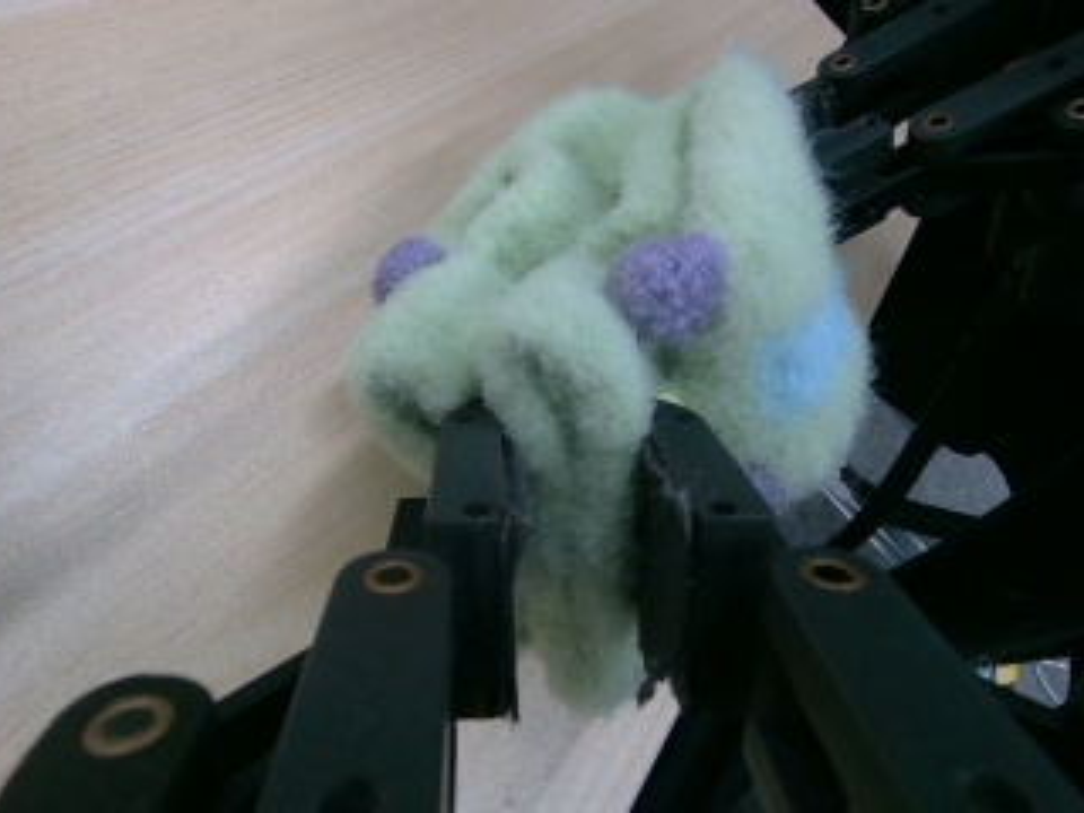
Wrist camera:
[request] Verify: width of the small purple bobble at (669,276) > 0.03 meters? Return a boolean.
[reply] False
